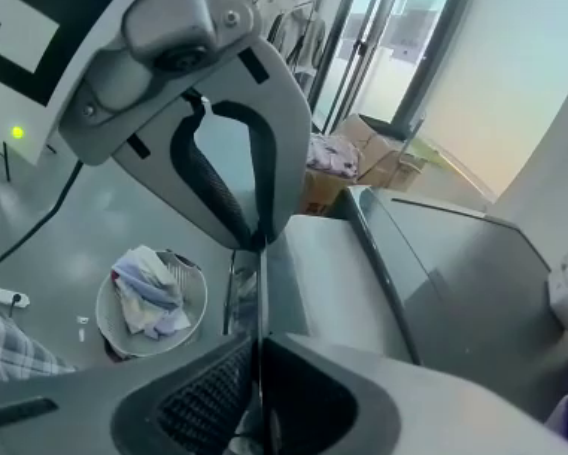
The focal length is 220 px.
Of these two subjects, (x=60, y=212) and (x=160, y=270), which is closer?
(x=160, y=270)

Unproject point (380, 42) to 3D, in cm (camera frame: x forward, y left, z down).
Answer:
(167.9, -93.1, -170.1)

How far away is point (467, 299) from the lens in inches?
6.46

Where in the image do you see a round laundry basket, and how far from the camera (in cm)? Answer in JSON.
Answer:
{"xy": [146, 294], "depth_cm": 74.2}

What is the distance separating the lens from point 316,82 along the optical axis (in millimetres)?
2783

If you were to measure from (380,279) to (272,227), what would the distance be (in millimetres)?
91

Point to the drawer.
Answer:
(340, 278)

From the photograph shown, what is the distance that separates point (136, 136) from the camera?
0.092 m

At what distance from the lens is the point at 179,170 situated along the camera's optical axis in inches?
4.42

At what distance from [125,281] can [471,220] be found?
916 millimetres

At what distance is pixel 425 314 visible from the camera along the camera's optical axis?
0.458ft

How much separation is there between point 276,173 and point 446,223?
251mm

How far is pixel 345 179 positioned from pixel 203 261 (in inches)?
34.26

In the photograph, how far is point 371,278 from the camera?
0.548 ft

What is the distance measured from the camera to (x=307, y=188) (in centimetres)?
113.8

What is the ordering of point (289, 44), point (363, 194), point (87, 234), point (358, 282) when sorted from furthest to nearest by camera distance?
1. point (289, 44)
2. point (87, 234)
3. point (363, 194)
4. point (358, 282)

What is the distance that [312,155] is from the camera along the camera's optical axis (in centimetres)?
108.5

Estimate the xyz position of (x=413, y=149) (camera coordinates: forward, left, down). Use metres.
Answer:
(1.160, -0.736, -0.434)

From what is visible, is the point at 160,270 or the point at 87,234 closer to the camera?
the point at 160,270
